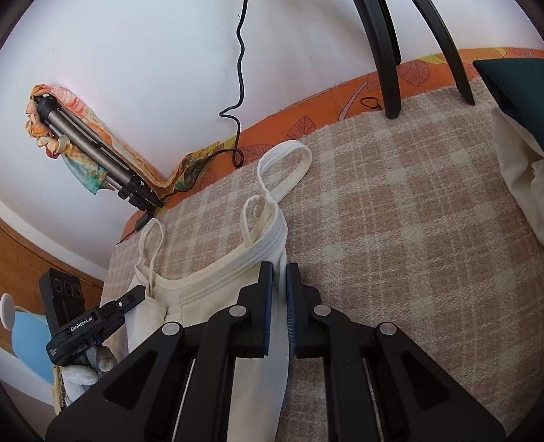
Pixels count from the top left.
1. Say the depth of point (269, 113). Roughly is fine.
~24 cm
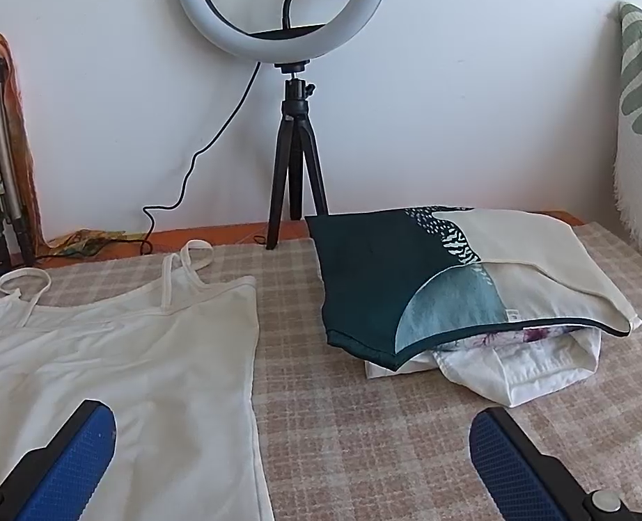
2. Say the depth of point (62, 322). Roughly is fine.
~38 cm
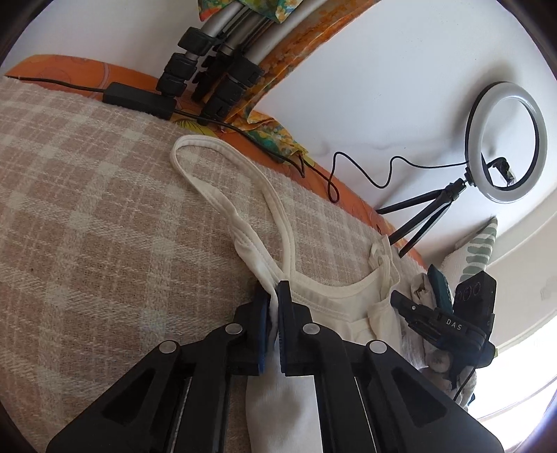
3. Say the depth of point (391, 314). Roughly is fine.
~22 cm
